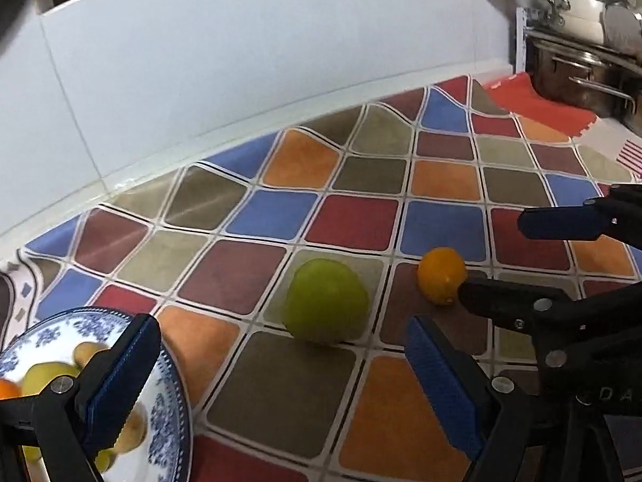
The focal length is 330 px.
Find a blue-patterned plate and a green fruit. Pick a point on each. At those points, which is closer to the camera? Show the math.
Blue-patterned plate: at (147, 480), depth ≈ 12.4 cm
Green fruit: at (326, 308), depth ≈ 16.5 cm
Compare the depths: 12.4 < 16.5
Answer: blue-patterned plate
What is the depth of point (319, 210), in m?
0.292
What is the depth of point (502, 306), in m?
0.108
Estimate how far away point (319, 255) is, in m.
0.248
